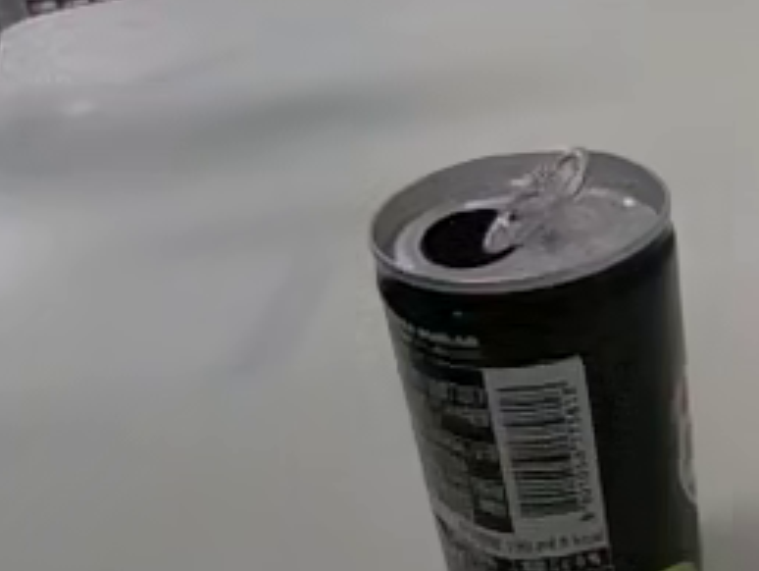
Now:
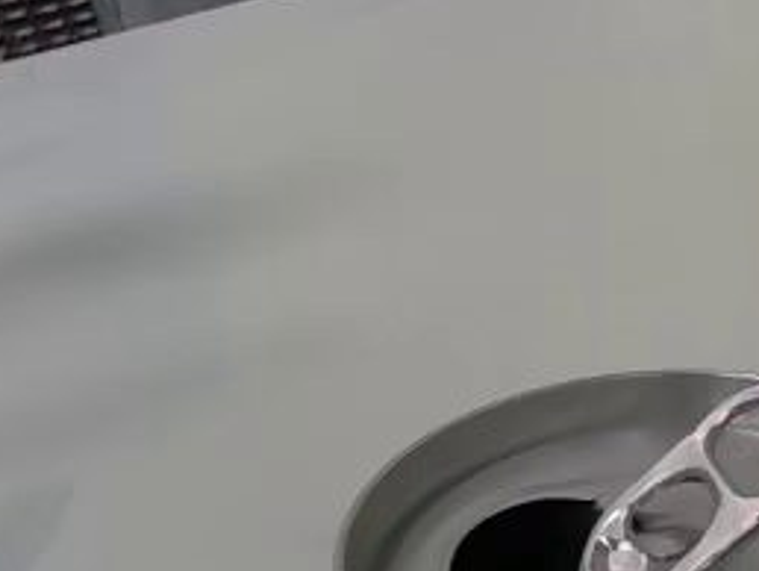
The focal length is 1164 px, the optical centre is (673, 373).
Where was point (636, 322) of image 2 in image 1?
out of view
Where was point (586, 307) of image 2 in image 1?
[758, 179]
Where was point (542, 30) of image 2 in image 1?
out of view
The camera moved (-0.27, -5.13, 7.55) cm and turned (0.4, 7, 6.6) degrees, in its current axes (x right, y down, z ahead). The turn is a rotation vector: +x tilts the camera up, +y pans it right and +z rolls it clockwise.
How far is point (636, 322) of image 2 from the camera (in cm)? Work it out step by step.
In image 1: out of view, so can't triangulate
Depth by eye ≈ 36.9 cm
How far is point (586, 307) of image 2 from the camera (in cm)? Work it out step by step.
In image 1: (758, 179)
Lens distortion: small
With the camera's turn undone = (758, 179) rotated by (-0.4, -7, -6.6) degrees = (594, 187)
Disparity in y = 187 - 307 = -120 px
Pixels from centre = 187 - 373 = -186 px
Depth = (focal length × move down - pixels from centre × move ahead) / disparity = (1164 × (-5.13) - (-186) × 7.55) / (-120) = (-5971.32 - (-1404.3)) / (-120) = -4567.02 / (-120) = 38.1 cm
